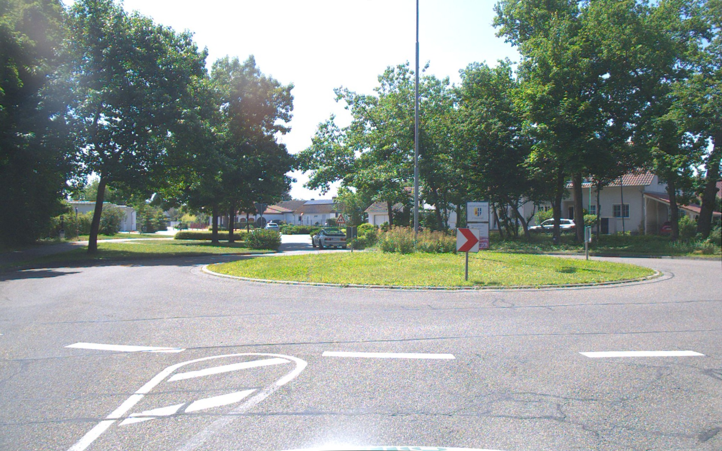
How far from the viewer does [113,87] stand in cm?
2442

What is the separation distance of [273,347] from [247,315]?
249 centimetres

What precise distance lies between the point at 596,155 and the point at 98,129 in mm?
22986

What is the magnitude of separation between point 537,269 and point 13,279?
14.1m

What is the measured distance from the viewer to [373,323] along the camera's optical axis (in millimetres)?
8757

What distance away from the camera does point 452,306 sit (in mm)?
10461

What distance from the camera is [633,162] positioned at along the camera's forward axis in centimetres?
3411

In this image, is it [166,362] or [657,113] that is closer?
[166,362]

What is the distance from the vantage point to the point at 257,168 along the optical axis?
41260 millimetres

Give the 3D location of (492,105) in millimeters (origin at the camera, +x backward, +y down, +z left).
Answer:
(-35872, -6572, -7429)

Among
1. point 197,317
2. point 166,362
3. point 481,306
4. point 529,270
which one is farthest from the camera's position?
point 529,270

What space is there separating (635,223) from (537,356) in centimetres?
4798

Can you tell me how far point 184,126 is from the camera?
2312 cm

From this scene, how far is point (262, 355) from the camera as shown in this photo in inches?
264

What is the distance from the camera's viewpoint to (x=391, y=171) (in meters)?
36.7

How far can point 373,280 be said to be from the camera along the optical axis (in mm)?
13582

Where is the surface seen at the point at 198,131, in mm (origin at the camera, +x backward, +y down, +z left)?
(-23789, -3381, 6611)

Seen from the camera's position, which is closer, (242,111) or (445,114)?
(445,114)

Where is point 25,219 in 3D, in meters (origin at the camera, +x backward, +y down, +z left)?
(-32.92, -0.12, 18.49)

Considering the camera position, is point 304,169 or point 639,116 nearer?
point 639,116

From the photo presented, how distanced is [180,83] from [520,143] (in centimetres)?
2053

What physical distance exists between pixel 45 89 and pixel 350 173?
22064 millimetres

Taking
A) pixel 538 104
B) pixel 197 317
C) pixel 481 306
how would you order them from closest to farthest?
pixel 197 317 < pixel 481 306 < pixel 538 104
